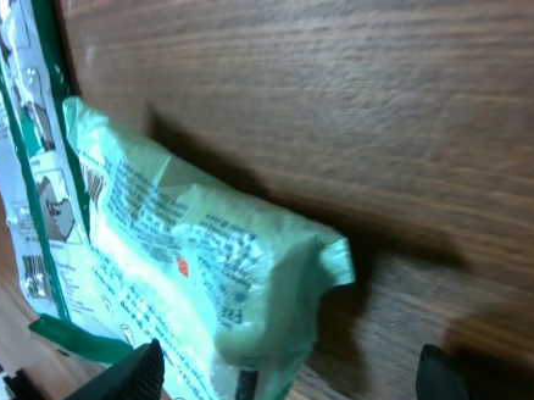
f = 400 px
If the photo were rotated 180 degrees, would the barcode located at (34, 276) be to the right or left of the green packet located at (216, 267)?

right

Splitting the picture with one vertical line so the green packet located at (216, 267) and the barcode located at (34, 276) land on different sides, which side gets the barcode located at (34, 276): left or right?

left

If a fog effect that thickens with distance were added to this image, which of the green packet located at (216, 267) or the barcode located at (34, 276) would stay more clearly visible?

the green packet

